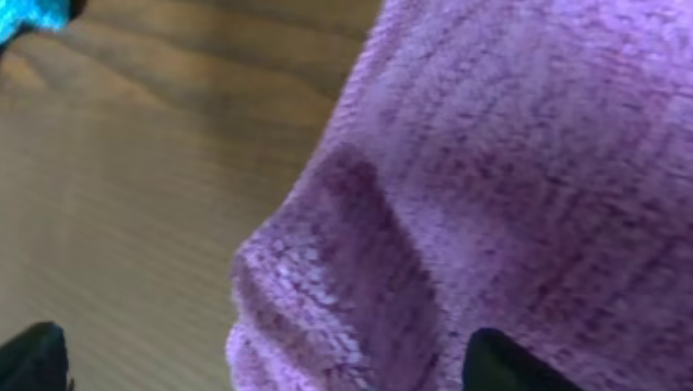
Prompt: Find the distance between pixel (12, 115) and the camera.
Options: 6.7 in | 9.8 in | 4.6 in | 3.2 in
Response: 9.8 in

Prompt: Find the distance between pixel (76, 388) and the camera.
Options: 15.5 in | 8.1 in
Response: 8.1 in

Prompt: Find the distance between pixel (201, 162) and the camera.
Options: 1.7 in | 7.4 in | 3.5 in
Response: 7.4 in

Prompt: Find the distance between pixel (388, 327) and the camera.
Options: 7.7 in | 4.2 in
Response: 4.2 in

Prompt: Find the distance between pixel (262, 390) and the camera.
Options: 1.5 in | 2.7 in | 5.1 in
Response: 5.1 in

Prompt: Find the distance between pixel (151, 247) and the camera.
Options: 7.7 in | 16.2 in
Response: 7.7 in

